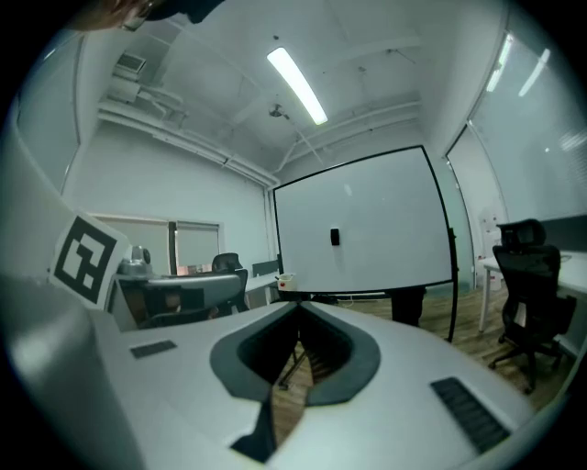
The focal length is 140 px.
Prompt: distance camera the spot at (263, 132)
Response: 2.376 metres

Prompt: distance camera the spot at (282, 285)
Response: 0.968 metres

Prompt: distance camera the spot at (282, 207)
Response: 1.074 metres

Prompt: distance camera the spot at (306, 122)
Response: 2.258 metres

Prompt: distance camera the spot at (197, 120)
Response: 1.688 metres

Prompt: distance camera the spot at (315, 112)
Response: 1.471 metres

